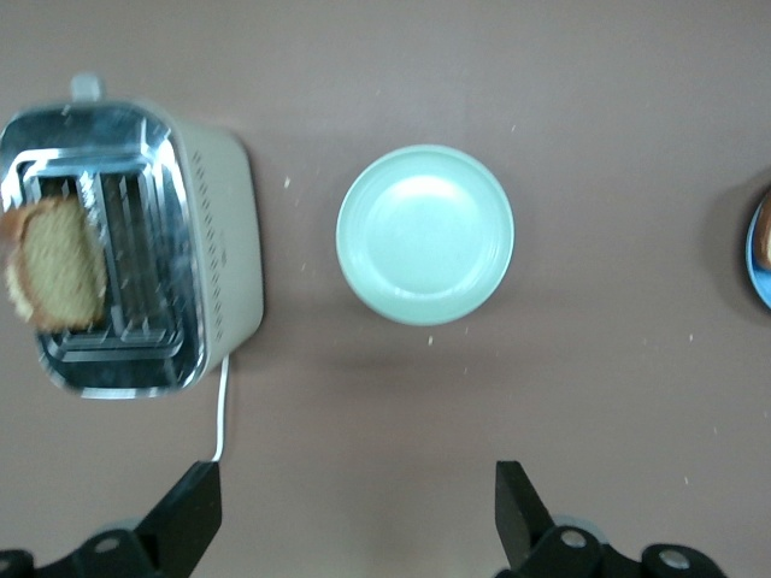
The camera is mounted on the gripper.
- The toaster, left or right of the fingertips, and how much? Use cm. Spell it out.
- Left by seventeen centimetres.
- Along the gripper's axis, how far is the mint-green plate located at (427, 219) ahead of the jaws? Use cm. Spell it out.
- Thirty-eight centimetres.
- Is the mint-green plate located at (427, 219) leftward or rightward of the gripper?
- Right.
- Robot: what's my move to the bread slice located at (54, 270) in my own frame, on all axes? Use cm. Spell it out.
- Left by twenty-five centimetres, then up by six centimetres, then forward by twenty-one centimetres.
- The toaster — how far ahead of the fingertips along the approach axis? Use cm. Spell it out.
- Twenty-one centimetres.
